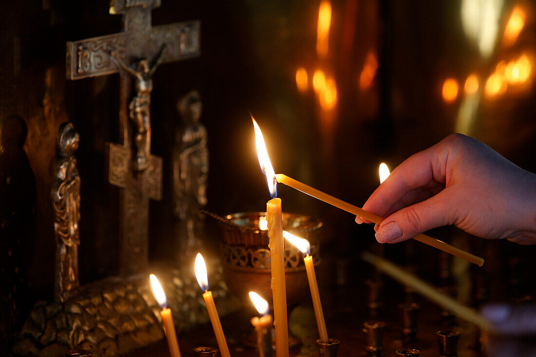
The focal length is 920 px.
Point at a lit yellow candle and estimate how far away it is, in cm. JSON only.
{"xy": [373, 217], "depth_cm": 72.3}
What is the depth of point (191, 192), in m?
1.01
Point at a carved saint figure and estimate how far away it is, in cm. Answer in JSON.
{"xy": [66, 211], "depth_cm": 84.6}
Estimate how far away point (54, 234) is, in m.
0.86
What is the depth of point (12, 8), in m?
0.81
